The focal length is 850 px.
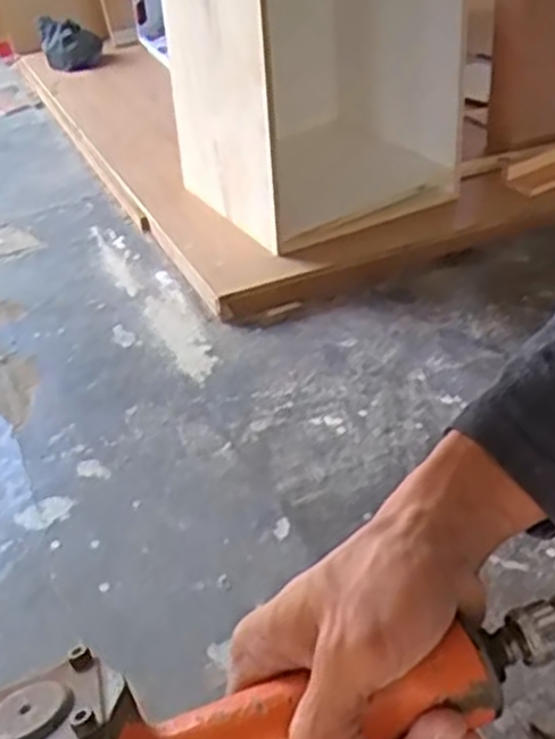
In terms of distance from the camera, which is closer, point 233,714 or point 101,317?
point 233,714

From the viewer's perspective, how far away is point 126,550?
1.287 meters

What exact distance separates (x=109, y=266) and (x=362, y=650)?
1758 millimetres

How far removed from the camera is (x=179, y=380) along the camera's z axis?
5.271 ft

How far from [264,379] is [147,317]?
1.144 feet

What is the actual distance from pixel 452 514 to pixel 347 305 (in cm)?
143.1

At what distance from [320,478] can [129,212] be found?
1.070 meters

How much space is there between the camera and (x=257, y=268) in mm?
1784

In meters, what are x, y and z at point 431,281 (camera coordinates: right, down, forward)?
(0.322, -0.186, 1.802)

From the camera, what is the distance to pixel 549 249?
1899 millimetres

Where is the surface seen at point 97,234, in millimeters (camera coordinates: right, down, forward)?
(-462, -345, 2141)

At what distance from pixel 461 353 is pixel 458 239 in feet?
1.233

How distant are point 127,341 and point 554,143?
1.159 m

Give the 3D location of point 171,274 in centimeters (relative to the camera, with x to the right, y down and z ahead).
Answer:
(-24.2, -21.6, 190.9)

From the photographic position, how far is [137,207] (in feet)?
6.853

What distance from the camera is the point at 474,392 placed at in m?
1.543

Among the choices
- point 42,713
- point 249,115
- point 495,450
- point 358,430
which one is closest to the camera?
point 42,713

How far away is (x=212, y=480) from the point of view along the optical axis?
1.391 metres

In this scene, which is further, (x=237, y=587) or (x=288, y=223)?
(x=288, y=223)

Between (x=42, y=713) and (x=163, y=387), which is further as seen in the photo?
(x=163, y=387)

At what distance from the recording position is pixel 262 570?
1.246 m

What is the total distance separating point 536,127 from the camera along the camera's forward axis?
2.084 m

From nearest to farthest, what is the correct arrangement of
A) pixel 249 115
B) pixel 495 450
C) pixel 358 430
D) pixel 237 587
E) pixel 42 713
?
1. pixel 42 713
2. pixel 495 450
3. pixel 237 587
4. pixel 358 430
5. pixel 249 115
